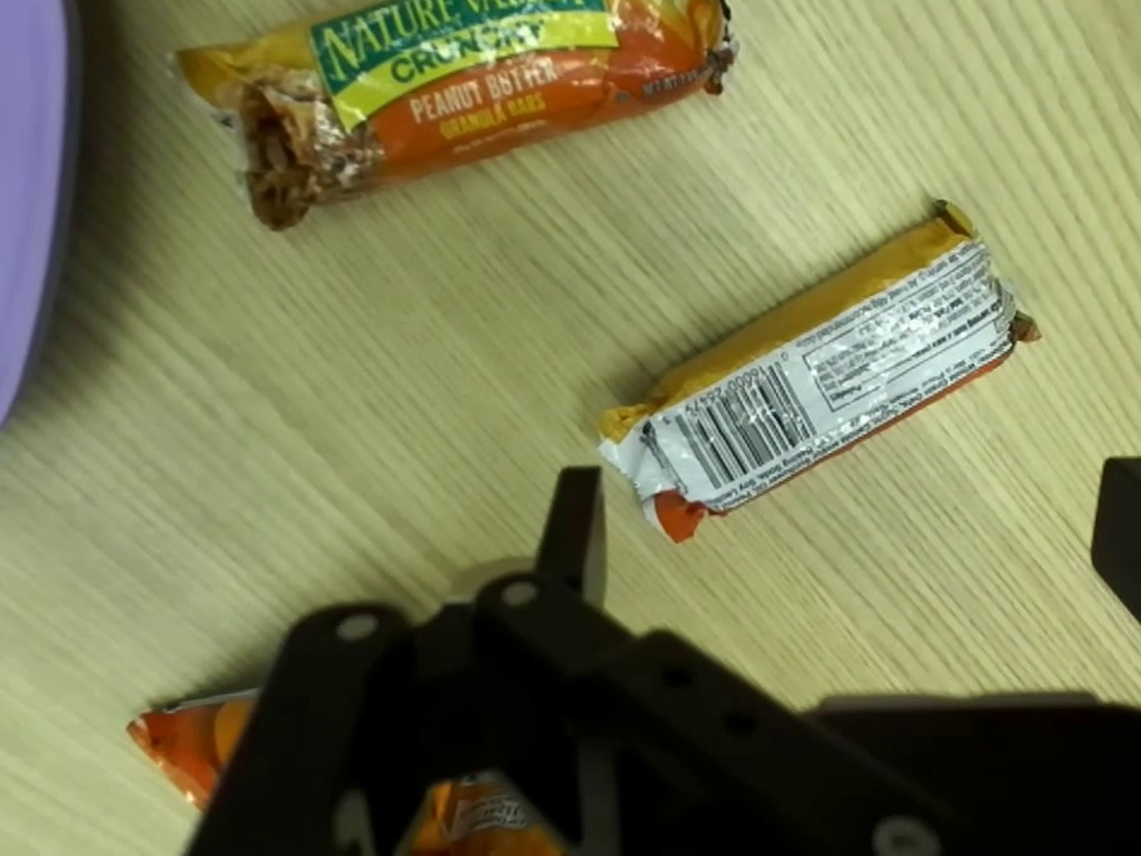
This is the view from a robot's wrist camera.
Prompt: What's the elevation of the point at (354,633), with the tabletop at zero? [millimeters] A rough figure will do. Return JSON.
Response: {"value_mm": 159}

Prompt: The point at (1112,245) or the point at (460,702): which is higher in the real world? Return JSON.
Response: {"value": "point at (460,702)"}

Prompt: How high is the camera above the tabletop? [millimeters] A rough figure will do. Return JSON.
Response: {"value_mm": 255}

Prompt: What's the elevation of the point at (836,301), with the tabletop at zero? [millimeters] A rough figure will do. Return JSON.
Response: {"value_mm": 18}

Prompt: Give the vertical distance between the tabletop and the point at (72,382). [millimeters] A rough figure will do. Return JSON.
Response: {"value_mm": 0}

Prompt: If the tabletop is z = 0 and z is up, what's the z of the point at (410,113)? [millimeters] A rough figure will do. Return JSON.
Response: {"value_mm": 29}

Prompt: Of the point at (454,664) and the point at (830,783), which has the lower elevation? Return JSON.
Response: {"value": "point at (454,664)"}

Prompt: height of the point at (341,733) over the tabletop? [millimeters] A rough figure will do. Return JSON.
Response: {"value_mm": 177}

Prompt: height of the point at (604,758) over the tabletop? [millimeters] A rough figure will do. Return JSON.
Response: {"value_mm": 176}

